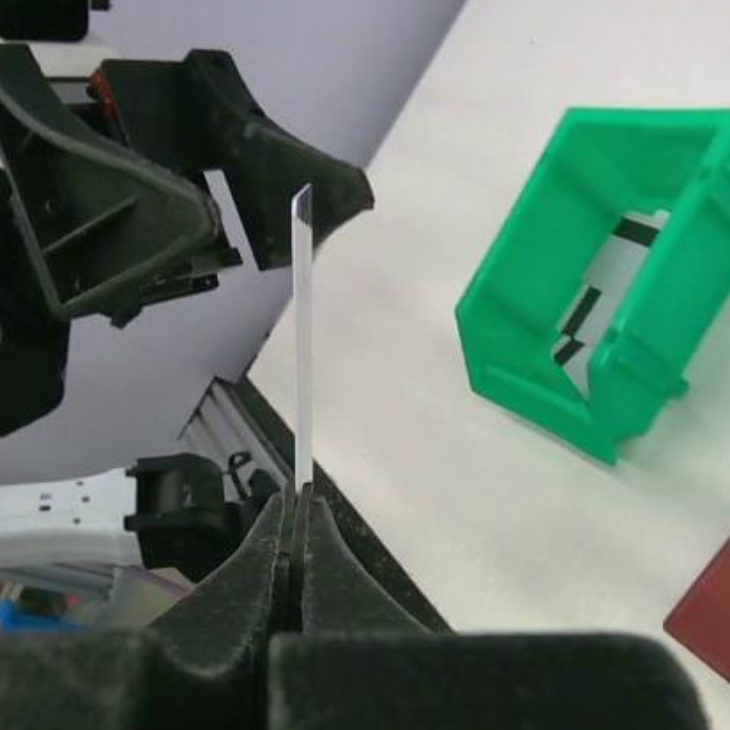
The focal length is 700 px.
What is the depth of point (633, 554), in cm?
37.6
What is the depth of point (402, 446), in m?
0.55
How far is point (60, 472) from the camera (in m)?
0.83
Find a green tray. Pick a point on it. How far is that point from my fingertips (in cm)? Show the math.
Where the fingertips would meet: pixel (299, 507), depth ≈ 14.9 cm
Green tray: pixel (612, 163), depth ≈ 42.6 cm
Forward = object depth - fingertip depth = 42.6 - 14.9 = 27.7 cm
Right of the fingertips ≈ 18.2 cm
Down from the fingertips ≈ -17.6 cm
Straight-line distance = √(forward² + right² + down²) = √(27.7² + 18.2² + (-17.6)²) = 37.5 cm
